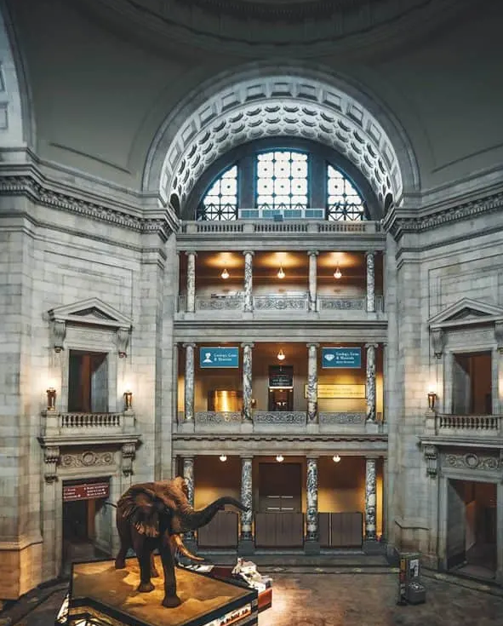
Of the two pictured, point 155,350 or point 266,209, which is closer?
point 155,350

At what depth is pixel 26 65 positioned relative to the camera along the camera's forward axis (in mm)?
19770

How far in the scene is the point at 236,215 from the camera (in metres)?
28.2

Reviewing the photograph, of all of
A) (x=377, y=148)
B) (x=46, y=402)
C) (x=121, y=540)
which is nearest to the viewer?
(x=121, y=540)

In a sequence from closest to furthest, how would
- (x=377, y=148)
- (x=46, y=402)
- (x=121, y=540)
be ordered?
1. (x=121, y=540)
2. (x=46, y=402)
3. (x=377, y=148)

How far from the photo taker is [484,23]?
19.3 meters

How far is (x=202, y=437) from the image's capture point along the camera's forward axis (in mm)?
23679

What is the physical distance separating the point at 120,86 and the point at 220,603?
18132 mm

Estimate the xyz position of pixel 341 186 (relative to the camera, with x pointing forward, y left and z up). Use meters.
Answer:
(28.38, -4.56, 6.33)

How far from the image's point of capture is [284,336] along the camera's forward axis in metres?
24.3

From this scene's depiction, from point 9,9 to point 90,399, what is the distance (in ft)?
45.1

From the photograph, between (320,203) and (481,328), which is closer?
(481,328)

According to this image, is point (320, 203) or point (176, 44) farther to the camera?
point (320, 203)

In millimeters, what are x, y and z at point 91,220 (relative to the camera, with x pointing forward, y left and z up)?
(21781, 6006, 3490)

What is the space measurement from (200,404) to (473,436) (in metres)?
13.4

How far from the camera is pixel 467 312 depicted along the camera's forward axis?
20452mm

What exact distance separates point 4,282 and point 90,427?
230 inches

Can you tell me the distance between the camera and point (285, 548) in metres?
23.3

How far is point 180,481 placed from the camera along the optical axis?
1581 cm

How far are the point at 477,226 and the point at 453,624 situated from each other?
13297 millimetres

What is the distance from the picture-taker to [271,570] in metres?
20.8

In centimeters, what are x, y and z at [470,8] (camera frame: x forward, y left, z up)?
(1933, -755, 1050)

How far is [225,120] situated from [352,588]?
19.6 meters
